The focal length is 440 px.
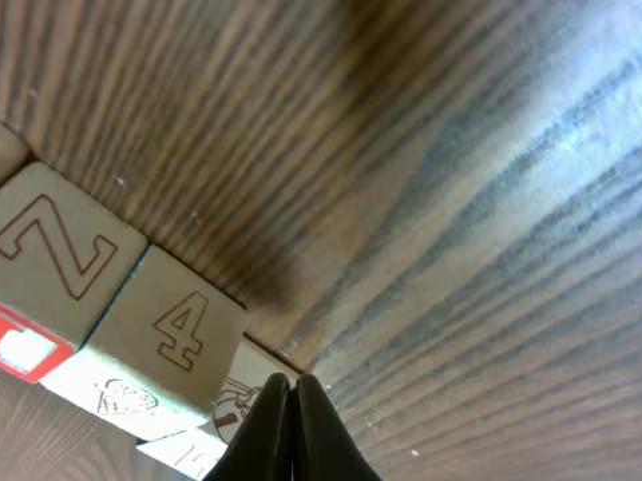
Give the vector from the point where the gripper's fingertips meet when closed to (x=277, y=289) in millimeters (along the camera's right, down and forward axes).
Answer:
(-3, -23, 8)

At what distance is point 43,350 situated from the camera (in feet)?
0.264

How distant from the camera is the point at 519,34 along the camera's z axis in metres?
0.059

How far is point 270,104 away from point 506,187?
4.2 cm

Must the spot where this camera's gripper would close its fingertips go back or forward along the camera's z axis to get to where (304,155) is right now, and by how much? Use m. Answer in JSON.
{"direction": "back", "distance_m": 0.018}

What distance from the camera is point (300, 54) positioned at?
0.065 meters

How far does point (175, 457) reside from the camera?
4.34 inches

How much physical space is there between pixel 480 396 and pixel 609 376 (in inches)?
1.16

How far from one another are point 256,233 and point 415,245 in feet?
0.107

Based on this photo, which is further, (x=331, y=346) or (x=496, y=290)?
(x=331, y=346)

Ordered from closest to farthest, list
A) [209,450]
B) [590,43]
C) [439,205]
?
1. [590,43]
2. [439,205]
3. [209,450]

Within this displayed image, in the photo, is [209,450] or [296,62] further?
[209,450]

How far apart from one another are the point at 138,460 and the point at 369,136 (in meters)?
0.214

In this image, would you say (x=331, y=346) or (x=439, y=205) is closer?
(x=439, y=205)

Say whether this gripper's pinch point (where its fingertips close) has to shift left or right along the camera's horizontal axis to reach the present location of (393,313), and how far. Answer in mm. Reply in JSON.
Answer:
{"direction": "right", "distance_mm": 24}

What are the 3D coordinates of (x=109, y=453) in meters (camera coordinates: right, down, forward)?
(-0.108, 0.109, 0.213)

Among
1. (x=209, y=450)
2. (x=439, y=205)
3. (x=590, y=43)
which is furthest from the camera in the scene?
(x=209, y=450)

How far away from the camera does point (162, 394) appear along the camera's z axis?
0.284 ft

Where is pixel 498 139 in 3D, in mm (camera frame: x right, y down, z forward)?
(27, -16, 69)

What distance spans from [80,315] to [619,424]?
131mm

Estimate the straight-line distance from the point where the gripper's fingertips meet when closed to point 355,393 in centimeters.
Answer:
3.9

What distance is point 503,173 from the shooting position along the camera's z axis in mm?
73

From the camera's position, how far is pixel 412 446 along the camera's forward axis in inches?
5.69

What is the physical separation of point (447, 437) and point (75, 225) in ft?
0.396

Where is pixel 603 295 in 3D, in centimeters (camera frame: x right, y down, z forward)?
(5.4, 1.1, 8.7)

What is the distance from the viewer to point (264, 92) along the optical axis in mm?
70

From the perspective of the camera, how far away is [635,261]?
80mm
